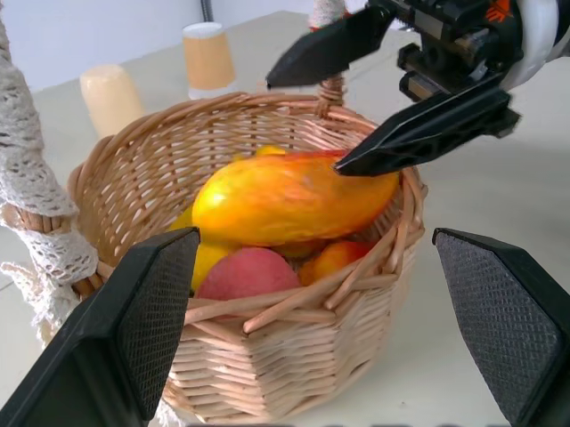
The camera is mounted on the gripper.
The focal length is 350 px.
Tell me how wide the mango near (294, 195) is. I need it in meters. ~0.049 m.
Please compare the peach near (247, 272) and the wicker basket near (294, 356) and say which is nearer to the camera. The wicker basket.
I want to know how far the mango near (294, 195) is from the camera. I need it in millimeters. ~182 mm.
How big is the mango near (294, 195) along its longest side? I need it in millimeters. ~113 mm.
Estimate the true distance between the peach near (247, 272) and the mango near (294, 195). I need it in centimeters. ~4.7 cm.
